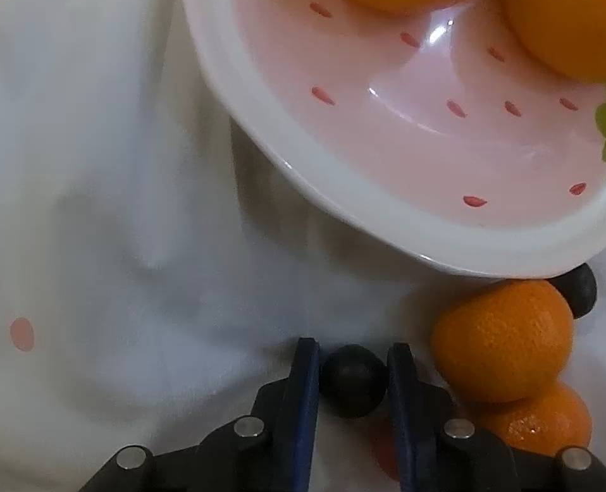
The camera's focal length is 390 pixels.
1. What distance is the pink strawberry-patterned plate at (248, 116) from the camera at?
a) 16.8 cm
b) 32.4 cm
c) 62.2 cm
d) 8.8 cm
d) 8.8 cm
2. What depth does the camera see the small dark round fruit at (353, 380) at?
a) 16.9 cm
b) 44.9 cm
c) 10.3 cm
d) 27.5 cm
c) 10.3 cm
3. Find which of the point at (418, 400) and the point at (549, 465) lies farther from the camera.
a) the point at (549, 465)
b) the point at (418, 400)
b) the point at (418, 400)
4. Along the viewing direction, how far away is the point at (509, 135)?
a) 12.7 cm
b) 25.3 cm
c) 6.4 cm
a) 12.7 cm
